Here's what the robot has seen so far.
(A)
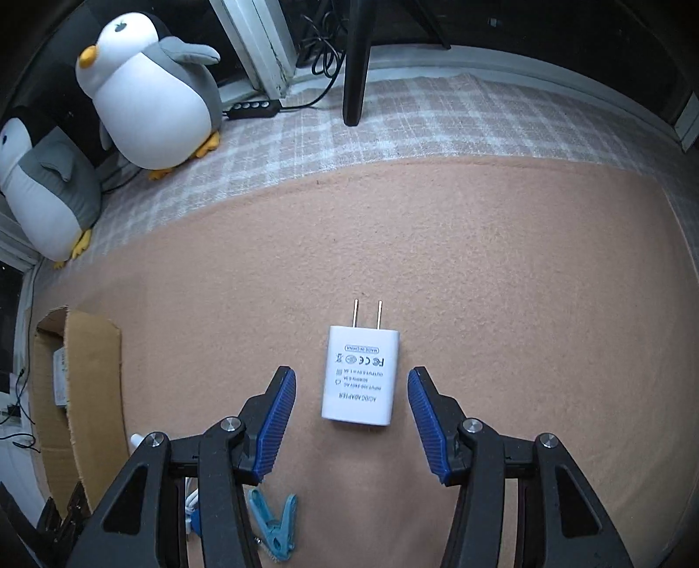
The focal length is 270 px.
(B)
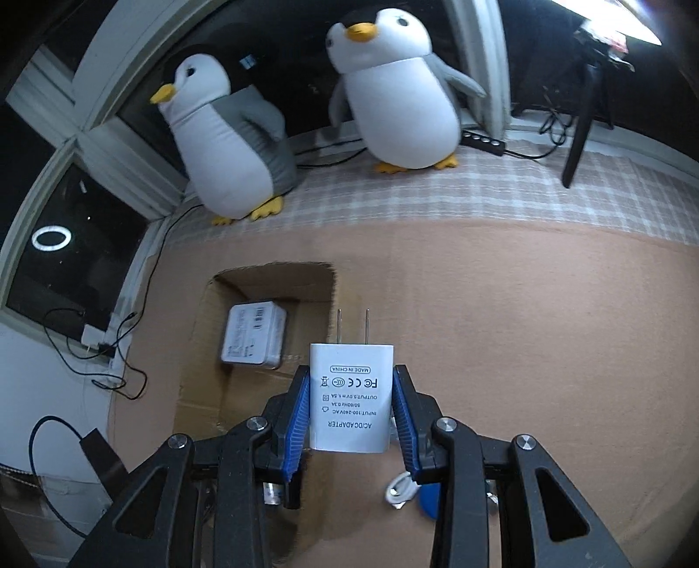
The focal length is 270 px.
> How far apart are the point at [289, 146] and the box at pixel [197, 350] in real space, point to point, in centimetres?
33.3
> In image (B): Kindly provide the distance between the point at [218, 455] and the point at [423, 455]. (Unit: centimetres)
6.1
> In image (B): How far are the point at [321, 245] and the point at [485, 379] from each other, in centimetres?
22.8
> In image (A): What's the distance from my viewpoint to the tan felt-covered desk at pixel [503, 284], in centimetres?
14.7
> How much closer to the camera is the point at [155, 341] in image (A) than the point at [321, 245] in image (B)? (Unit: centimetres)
13.7
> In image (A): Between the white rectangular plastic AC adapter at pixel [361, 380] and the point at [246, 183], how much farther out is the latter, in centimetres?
7.7
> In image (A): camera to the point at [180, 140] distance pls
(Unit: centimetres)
19.3
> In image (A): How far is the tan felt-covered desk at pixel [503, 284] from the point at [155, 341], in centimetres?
25.6
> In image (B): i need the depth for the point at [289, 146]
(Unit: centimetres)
37.5
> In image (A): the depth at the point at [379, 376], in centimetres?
12.4
